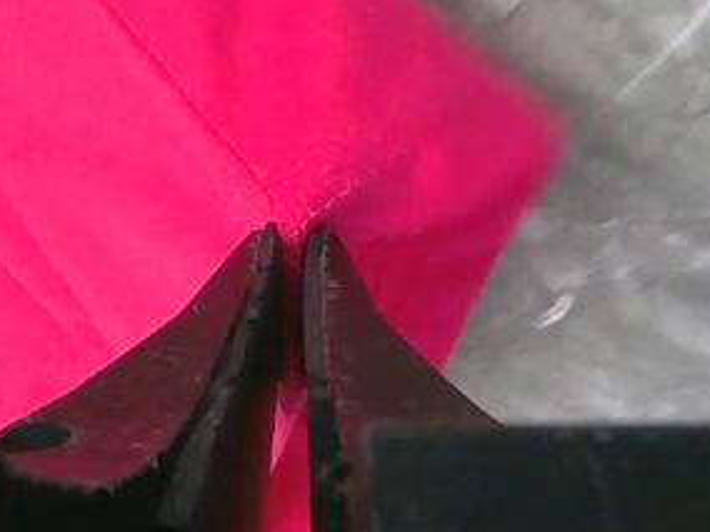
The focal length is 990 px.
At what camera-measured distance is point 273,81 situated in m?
0.186

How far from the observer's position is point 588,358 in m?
0.212

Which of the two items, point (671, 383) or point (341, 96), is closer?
point (341, 96)

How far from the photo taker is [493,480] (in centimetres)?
3.4

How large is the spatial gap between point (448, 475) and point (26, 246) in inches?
8.46

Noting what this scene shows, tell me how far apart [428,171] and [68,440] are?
0.116 m

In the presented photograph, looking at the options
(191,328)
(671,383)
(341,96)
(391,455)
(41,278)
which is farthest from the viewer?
(41,278)

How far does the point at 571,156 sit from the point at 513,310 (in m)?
0.037

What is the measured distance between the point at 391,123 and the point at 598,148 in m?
0.042

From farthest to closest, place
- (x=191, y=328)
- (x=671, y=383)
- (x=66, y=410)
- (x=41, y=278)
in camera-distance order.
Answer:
(x=41, y=278)
(x=671, y=383)
(x=191, y=328)
(x=66, y=410)

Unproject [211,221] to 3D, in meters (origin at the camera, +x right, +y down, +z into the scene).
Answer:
(-0.030, -0.010, 0.205)

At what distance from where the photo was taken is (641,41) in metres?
0.180

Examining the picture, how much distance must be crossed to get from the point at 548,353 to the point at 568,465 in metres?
0.183

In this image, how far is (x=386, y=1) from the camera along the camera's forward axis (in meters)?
0.182

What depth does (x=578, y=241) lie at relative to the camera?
0.201m

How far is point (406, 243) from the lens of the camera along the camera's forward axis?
0.182m

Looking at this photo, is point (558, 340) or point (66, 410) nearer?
point (66, 410)

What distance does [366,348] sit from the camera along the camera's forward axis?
3.90 inches

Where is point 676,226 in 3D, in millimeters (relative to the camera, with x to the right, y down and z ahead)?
(63, -8, 194)

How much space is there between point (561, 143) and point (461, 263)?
3.1 cm

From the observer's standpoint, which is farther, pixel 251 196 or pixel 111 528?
pixel 251 196

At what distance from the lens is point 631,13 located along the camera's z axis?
17.8 centimetres

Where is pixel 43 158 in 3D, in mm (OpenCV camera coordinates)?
(-70, -24, 218)
